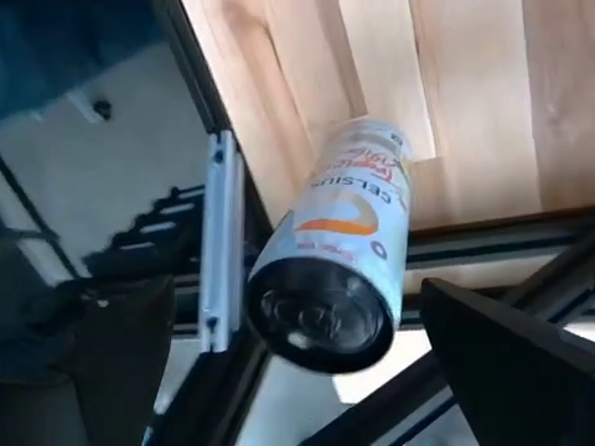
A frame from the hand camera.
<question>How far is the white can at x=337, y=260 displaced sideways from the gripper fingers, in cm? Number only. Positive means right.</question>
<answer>+1.2</answer>
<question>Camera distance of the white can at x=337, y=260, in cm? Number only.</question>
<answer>13.4</answer>
